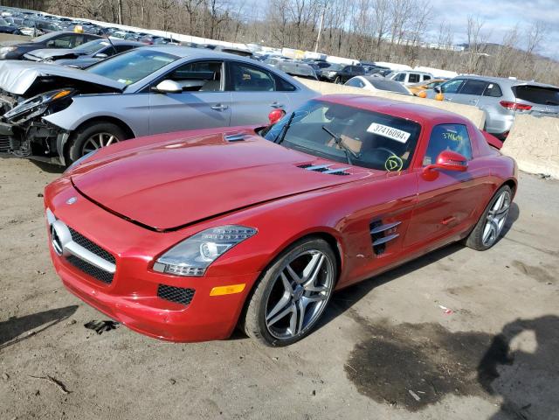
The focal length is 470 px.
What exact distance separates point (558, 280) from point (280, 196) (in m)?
3.28

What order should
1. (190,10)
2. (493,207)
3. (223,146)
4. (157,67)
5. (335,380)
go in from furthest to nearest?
(190,10)
(157,67)
(493,207)
(223,146)
(335,380)

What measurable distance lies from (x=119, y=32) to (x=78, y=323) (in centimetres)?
3596

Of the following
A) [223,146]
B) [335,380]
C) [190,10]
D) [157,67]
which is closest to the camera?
[335,380]

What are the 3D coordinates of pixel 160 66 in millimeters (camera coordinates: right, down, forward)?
(-1489, -1784, 5926)

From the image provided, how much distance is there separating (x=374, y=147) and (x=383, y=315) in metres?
1.28

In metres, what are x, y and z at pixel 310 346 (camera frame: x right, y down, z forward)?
(0.19, 0.86, 2.97)

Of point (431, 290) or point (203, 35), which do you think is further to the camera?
point (203, 35)

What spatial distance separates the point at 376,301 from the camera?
3.64 m

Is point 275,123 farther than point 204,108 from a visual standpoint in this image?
No

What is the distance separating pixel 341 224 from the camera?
292 centimetres

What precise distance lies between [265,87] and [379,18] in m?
57.5

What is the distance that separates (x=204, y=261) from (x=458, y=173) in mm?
2560

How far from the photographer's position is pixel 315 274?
9.61 ft

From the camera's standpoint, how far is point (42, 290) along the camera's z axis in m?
3.14

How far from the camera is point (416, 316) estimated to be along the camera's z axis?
354 centimetres

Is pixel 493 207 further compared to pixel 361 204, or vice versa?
pixel 493 207

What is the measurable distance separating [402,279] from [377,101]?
5.26ft

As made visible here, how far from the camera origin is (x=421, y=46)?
57.5 m

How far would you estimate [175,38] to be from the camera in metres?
44.6

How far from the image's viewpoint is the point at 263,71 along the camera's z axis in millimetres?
6746

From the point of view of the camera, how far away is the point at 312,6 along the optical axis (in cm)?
6316

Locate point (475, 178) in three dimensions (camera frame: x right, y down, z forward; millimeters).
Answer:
(1758, -278, 4254)
